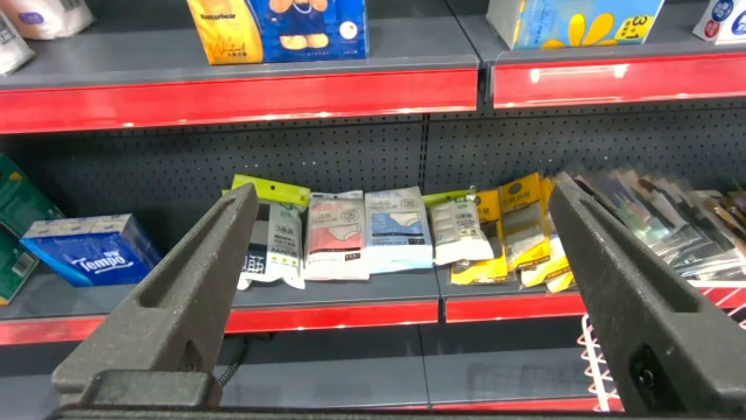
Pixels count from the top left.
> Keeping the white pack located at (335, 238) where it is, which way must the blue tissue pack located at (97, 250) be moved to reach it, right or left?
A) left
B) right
B)
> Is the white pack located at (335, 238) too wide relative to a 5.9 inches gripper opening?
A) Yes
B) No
B)
